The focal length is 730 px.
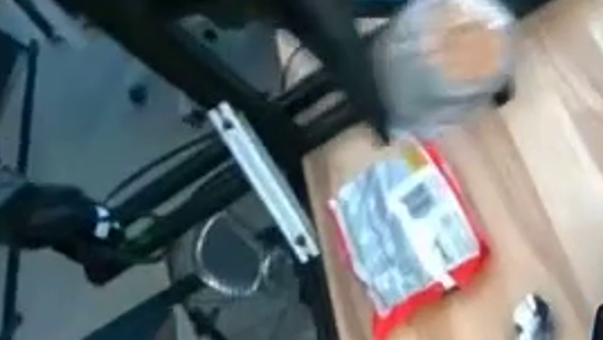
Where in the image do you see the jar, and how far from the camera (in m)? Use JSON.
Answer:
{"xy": [442, 46], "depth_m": 0.221}

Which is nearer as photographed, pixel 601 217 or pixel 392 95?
pixel 392 95

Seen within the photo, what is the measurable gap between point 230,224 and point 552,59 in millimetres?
799

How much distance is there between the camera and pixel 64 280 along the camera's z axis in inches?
94.57

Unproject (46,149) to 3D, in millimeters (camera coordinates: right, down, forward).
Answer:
(-960, -72, 2803)

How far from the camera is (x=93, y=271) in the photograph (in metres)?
0.782

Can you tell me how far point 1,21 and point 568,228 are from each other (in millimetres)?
3286

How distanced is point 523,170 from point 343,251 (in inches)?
6.47

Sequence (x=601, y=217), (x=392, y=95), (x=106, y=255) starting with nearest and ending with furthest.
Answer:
(x=392, y=95) → (x=601, y=217) → (x=106, y=255)

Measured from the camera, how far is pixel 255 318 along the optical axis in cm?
140.0

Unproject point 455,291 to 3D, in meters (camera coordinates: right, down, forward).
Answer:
(0.114, 0.090, 0.530)

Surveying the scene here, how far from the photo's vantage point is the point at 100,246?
0.768 metres

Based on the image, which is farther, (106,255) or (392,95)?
(106,255)

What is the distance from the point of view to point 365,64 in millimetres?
248

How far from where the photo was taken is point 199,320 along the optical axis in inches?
57.05

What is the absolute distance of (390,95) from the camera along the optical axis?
245 mm

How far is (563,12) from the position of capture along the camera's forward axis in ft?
1.939

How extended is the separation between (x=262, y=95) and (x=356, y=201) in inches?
5.26
